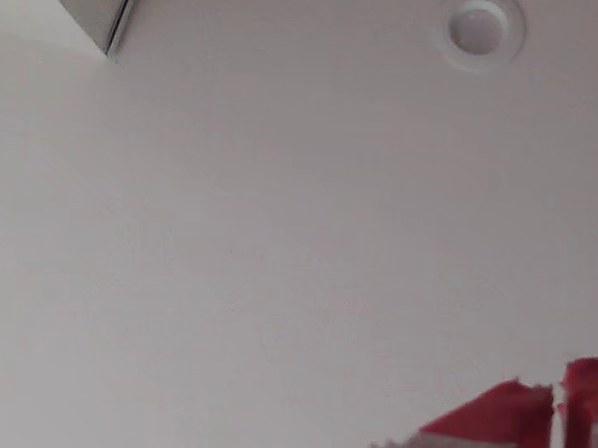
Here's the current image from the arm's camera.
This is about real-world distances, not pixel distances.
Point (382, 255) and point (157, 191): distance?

Estimated: 15.7 cm.

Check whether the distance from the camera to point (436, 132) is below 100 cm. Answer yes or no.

Yes

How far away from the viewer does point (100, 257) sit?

The depth is 66.7 cm.

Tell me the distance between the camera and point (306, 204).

Point (306, 204) sits about 64.6 cm away.

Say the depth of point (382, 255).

63.1 cm from the camera.

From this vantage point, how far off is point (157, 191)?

The depth is 66.7 cm.

